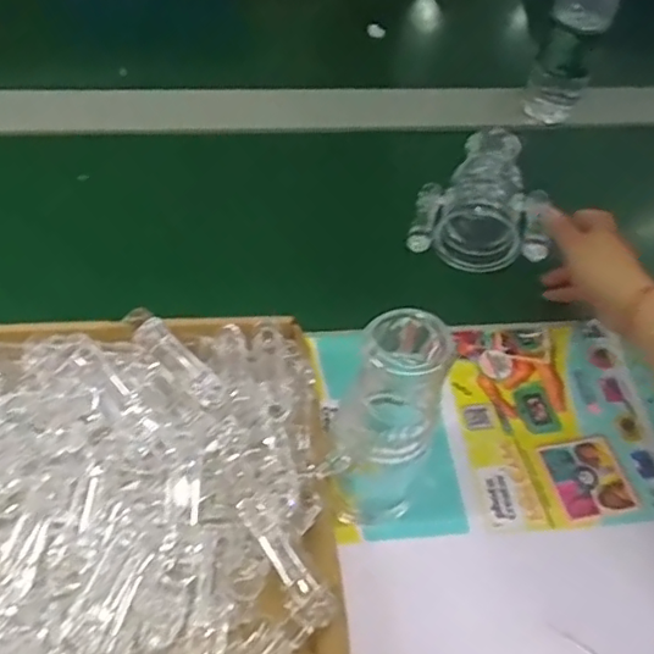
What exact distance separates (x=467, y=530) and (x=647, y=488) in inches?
5.95

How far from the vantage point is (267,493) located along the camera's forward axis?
1.450 ft

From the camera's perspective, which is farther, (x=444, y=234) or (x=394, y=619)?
(x=444, y=234)

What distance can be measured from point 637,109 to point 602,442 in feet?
1.595

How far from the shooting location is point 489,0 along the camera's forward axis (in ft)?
3.642

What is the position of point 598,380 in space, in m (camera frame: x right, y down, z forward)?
(0.234, 0.045, 0.593)

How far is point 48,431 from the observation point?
43.1 centimetres

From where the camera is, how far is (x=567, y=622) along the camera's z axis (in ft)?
1.563

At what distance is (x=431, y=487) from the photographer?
1.723 ft

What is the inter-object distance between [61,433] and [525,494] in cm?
33.8

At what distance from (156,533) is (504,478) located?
0.264 meters

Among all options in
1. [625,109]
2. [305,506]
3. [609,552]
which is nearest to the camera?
[305,506]

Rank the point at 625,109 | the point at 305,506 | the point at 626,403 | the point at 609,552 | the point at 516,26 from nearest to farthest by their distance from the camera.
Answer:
the point at 305,506 → the point at 609,552 → the point at 626,403 → the point at 625,109 → the point at 516,26

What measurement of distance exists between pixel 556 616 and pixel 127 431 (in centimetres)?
31.9

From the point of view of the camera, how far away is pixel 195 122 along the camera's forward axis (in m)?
0.840

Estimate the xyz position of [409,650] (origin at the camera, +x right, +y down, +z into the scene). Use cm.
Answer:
(5.5, 21.5, 46.2)

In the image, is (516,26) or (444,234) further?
(516,26)

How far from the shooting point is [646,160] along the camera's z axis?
0.895 metres

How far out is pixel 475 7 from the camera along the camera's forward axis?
1.145 metres

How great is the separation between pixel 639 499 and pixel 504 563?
12.4cm

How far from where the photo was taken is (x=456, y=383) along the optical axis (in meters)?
0.576

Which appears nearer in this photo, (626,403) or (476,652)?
(476,652)

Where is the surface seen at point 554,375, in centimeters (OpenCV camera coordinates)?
(19.6, 4.1, 59.2)
